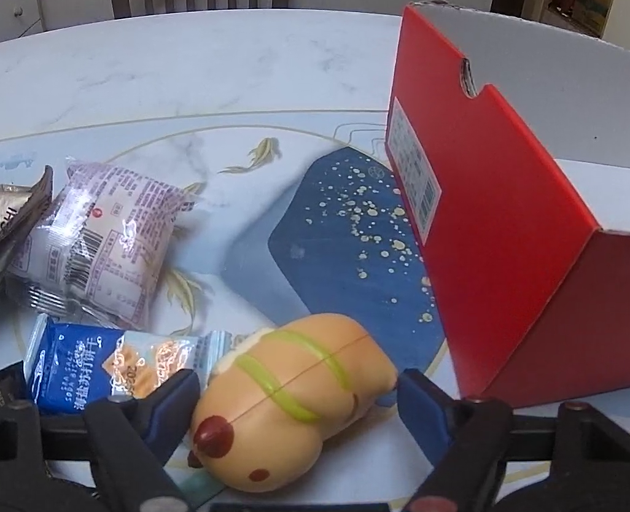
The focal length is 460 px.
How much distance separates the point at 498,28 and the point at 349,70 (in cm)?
18.2

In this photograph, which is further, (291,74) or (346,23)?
(346,23)

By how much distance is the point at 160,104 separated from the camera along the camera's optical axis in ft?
1.155

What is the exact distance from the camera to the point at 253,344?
14.0 cm

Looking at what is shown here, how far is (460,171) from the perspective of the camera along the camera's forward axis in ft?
0.628

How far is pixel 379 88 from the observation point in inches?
15.40

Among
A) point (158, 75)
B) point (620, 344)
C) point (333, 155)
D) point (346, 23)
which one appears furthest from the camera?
point (346, 23)

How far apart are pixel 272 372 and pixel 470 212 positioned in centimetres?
11.0

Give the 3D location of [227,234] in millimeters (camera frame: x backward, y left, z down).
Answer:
(-250, 48, -12)

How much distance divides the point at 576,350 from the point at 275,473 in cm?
11.7

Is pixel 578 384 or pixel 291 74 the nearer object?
pixel 578 384

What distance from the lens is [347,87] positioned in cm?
38.7

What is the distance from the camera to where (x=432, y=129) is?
0.727 ft

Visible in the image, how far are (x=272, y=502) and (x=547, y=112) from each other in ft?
1.043

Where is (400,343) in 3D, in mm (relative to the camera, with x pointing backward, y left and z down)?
(-207, -40, 40)

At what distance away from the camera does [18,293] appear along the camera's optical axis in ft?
0.629

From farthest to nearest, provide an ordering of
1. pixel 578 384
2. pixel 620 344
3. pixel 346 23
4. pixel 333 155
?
pixel 346 23 → pixel 333 155 → pixel 578 384 → pixel 620 344

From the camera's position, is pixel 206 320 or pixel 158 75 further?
pixel 158 75

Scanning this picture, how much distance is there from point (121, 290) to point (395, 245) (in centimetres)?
14.6

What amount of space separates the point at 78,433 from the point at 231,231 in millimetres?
177

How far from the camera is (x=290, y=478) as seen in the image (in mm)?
124

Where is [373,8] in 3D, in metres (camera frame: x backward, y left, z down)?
(-1.137, -0.165, -0.691)

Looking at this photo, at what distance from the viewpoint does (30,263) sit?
0.593 feet
